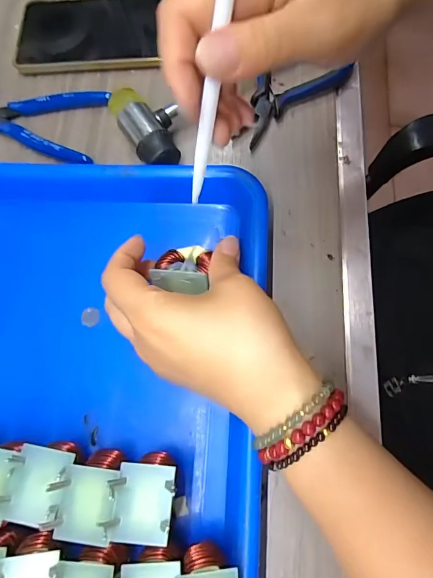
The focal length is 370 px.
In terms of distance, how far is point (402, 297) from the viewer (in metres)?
0.36

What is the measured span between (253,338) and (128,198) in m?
0.16

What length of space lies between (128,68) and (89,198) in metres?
0.13

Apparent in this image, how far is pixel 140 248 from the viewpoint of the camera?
0.739 ft

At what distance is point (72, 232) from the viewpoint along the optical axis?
290mm

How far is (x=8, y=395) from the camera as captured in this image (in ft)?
0.85

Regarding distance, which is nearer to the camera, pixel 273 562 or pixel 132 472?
pixel 132 472

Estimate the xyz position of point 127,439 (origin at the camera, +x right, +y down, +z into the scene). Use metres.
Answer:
(-0.057, 0.097, 0.253)

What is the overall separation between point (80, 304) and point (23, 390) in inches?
2.66

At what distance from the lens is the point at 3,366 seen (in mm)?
267

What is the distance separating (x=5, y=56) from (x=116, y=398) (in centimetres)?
32.4

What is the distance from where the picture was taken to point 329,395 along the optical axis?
16.7cm

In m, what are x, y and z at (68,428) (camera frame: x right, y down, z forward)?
(-0.094, 0.089, 0.251)

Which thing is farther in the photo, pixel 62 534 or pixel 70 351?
pixel 70 351

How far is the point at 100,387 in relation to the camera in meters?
0.26

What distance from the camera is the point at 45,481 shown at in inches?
8.14

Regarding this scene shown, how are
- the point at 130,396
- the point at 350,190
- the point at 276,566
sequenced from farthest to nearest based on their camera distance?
1. the point at 350,190
2. the point at 130,396
3. the point at 276,566

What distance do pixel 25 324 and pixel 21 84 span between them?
21.7 centimetres

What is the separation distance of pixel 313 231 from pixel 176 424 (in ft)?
0.55

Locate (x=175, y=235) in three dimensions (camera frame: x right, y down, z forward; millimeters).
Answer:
(-30, -42, 282)

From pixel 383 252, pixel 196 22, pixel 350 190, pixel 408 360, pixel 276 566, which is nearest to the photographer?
pixel 196 22

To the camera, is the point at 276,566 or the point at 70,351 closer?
the point at 276,566

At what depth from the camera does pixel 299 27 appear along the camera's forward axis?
0.446 feet
